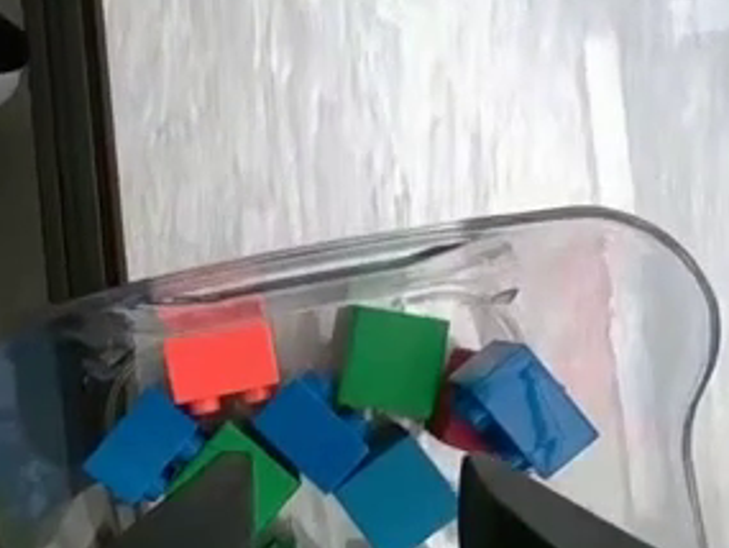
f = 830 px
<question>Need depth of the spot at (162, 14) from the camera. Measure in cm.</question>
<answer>27.8 cm</answer>
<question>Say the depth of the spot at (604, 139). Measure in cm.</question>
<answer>29.3 cm</answer>
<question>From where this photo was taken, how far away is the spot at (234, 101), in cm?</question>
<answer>27.9 cm</answer>
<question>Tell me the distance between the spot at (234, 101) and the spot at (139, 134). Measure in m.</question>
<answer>0.033 m</answer>
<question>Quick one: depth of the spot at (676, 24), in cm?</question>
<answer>29.8 cm</answer>
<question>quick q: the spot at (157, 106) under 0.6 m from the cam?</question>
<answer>yes</answer>
